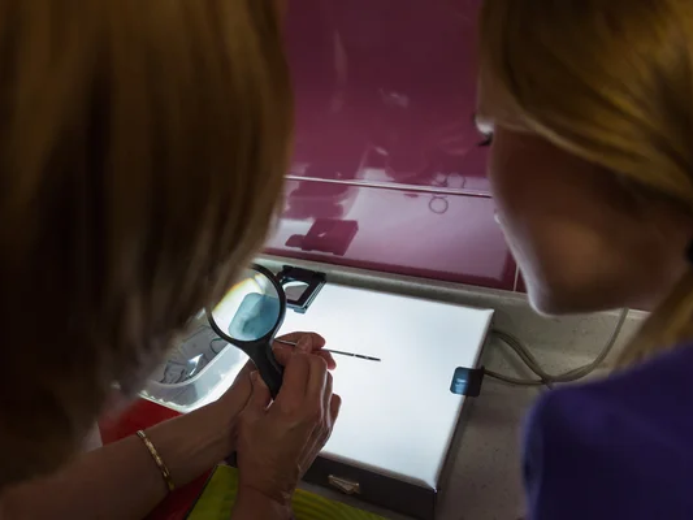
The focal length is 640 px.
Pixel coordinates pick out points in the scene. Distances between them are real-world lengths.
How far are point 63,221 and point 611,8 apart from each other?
14.1 inches

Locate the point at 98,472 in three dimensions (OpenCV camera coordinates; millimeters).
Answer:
(-284, 243, 734)

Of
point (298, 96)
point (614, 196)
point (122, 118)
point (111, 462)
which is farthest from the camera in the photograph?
point (298, 96)

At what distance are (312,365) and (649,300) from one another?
1.29 ft

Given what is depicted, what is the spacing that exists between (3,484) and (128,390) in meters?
0.09

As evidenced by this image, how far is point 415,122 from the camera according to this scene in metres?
0.85

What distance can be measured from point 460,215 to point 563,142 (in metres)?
0.46

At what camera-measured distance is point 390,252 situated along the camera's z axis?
1.04m

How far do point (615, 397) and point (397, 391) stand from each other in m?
0.47

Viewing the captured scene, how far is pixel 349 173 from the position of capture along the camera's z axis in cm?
96

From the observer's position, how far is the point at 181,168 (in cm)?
30

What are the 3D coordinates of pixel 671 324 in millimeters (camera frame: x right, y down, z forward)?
(264, 52, 523)

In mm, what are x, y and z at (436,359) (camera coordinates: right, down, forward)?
(123, 137, 884)

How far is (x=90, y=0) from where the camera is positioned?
0.26 metres

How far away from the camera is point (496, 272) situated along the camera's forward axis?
0.97m

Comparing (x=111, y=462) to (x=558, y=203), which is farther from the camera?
(x=111, y=462)

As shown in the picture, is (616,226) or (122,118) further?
(616,226)

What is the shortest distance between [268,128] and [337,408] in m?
0.54

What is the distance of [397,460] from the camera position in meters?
0.75

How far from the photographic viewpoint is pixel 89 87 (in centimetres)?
26

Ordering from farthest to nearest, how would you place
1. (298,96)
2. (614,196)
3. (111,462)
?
(298,96) → (111,462) → (614,196)

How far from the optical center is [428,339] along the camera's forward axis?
3.02ft

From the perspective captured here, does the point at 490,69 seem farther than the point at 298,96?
No
